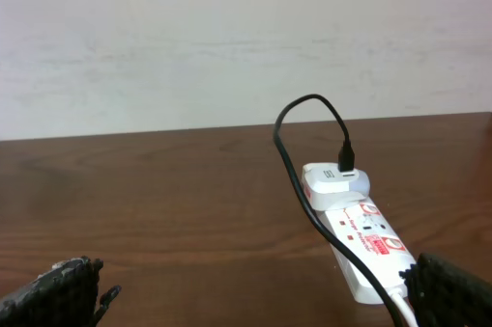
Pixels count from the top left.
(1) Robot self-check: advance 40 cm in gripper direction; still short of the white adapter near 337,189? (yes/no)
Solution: No
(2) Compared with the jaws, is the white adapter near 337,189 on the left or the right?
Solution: Right, that's it.
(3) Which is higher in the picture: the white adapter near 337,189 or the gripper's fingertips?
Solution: In the picture, the white adapter near 337,189 appears higher than the gripper's fingertips.
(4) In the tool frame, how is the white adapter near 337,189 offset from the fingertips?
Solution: The gripper should go 9.5 cm right, 8.6 cm down and 22.8 cm forward.
